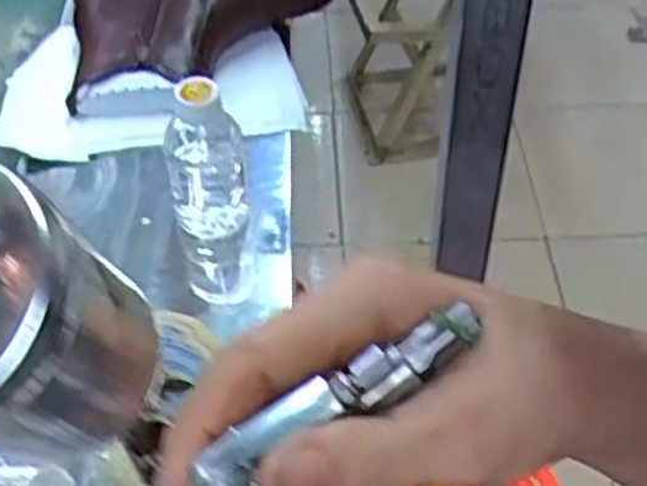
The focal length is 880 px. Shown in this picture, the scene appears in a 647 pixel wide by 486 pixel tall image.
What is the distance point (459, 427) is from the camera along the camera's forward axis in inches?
8.84

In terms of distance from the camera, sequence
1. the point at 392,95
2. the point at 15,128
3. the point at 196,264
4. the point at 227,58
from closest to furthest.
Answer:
the point at 196,264 → the point at 15,128 → the point at 227,58 → the point at 392,95

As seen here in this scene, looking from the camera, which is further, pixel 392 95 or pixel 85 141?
pixel 392 95

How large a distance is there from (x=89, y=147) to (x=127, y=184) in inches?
4.52

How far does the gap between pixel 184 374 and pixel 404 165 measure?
144.6 centimetres

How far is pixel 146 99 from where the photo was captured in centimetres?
82.6

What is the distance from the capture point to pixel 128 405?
221mm

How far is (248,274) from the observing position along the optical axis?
2.510 feet

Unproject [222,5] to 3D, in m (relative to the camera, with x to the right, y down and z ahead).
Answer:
(-0.103, -0.243, 0.904)

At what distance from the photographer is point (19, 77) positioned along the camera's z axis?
0.891 meters

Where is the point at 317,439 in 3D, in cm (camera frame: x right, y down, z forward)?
(-0.1, 4.8, 21.3)

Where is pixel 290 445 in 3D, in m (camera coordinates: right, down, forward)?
(-0.008, 0.048, 0.209)

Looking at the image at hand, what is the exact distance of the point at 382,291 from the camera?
0.249 meters

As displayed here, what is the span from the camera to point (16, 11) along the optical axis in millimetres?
1026

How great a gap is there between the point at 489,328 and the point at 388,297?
0.097 ft

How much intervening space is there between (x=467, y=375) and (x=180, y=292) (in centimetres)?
58.1

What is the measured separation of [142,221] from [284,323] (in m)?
0.526

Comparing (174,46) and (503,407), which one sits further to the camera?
(174,46)

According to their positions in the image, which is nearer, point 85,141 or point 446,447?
point 446,447

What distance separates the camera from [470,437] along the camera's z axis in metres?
0.226

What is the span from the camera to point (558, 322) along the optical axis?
255mm

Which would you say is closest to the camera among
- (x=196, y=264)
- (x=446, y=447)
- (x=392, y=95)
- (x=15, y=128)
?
(x=446, y=447)

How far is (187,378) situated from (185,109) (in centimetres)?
20.7
